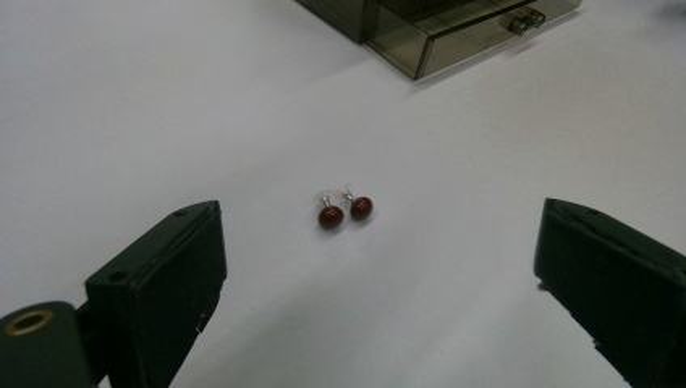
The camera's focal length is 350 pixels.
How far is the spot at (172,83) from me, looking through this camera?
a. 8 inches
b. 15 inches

a. 8 inches

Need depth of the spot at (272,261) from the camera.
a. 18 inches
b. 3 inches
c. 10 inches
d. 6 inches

d. 6 inches

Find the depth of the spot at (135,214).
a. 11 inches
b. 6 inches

b. 6 inches

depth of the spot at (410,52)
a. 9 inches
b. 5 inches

a. 9 inches

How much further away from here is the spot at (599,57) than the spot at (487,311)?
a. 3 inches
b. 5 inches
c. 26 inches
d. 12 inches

b. 5 inches

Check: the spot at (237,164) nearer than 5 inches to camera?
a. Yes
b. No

b. No

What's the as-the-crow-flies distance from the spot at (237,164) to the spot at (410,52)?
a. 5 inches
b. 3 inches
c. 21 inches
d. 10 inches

a. 5 inches

